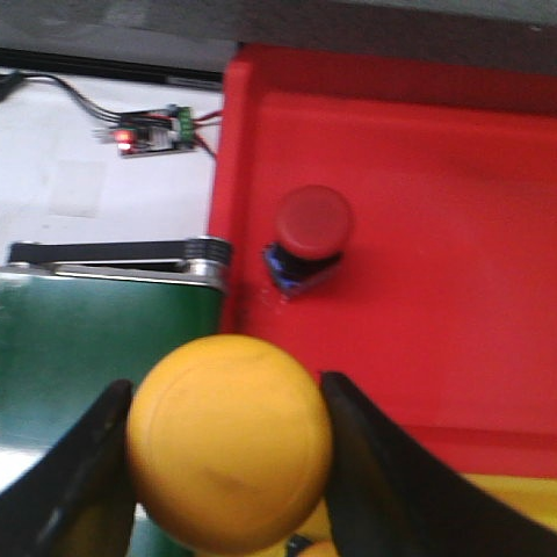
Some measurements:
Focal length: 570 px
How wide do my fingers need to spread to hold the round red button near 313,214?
0.036 m, roughly.

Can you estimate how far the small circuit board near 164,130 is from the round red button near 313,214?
Best guess: 0.149 m.

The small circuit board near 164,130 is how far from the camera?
0.378 m, roughly.

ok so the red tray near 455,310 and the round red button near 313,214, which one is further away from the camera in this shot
The red tray sits farther back.

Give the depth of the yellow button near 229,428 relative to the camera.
0.100 m, roughly.

